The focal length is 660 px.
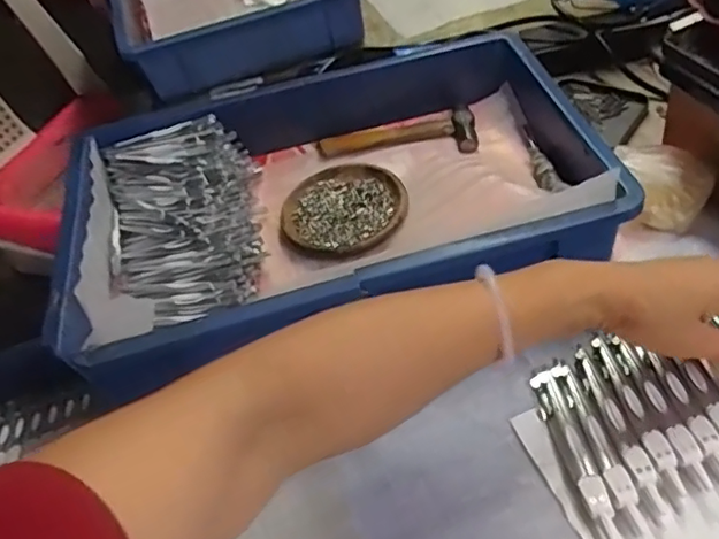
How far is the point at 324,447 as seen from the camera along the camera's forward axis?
1.122 ft

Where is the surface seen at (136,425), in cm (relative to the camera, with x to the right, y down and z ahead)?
(-9.9, 7.1, 31.0)

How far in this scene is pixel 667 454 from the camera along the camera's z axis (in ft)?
1.26

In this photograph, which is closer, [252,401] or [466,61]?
[252,401]

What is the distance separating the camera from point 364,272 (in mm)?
460

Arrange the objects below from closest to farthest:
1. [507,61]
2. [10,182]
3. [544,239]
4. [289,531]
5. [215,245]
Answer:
[289,531], [544,239], [215,245], [507,61], [10,182]

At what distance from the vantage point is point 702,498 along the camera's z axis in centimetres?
37.1

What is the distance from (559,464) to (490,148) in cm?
34.5

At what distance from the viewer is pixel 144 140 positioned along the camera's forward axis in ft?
2.13

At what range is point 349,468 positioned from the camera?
432mm

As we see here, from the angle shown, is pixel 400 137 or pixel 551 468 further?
pixel 400 137

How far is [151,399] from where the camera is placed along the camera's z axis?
12.74 inches

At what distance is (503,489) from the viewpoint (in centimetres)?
40.8

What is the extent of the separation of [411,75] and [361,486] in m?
0.42

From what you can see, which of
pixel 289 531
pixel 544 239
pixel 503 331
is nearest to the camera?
pixel 503 331

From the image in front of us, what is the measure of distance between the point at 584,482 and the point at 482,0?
704 millimetres

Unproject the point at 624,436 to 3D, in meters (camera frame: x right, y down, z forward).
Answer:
(0.171, 0.107, 0.407)

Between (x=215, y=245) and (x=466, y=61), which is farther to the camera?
(x=466, y=61)

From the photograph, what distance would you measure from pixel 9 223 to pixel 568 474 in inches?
39.48

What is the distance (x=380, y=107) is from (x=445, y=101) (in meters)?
0.07

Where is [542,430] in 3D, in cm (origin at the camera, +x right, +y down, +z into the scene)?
(12.3, 10.8, 43.0)

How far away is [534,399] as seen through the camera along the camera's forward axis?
17.62 inches

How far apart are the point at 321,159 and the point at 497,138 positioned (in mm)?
181
